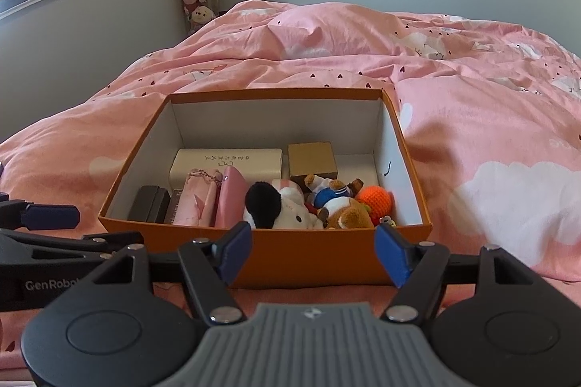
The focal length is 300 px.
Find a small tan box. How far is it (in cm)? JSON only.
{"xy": [314, 157], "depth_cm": 37.8}
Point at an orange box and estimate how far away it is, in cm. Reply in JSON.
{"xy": [356, 119], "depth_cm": 40.4}
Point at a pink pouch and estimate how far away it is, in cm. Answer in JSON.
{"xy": [196, 205], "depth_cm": 26.6}
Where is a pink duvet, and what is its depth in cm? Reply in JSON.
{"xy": [525, 146], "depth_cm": 26.5}
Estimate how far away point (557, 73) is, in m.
0.701
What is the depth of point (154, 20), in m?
1.640
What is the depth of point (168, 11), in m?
1.746
